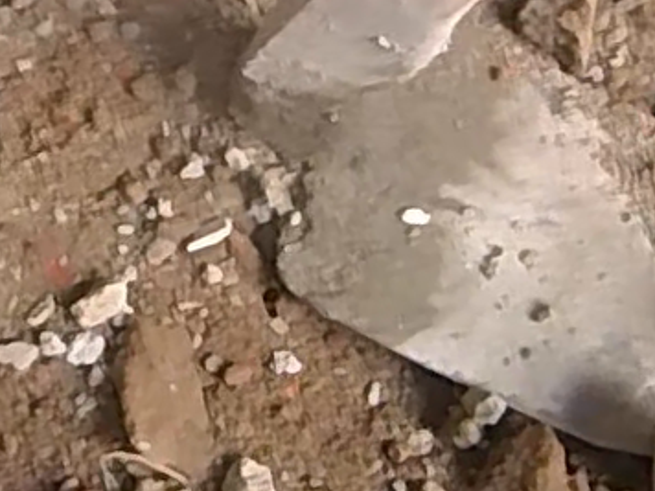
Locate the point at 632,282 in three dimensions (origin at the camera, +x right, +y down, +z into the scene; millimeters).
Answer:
(141, 17, 513)

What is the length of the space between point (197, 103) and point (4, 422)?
171 millimetres

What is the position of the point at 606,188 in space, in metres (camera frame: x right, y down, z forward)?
(0.134, -0.027, 0.531)

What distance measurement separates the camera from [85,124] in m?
0.529

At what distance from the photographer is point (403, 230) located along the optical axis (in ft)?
1.694

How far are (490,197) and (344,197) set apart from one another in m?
0.072

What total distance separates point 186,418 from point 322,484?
66 millimetres

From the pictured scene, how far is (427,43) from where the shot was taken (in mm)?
403

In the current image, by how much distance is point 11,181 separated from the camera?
52.6 centimetres

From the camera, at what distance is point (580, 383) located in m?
0.491

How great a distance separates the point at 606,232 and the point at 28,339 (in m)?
0.269

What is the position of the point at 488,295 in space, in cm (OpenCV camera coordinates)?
(7.4, 2.3, 51.0)

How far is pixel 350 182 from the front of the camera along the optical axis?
1.677ft

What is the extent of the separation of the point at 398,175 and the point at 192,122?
103mm

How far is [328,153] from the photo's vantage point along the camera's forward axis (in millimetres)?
508

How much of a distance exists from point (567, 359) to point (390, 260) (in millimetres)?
91

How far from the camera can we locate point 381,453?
0.494m

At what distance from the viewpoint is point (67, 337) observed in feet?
1.641
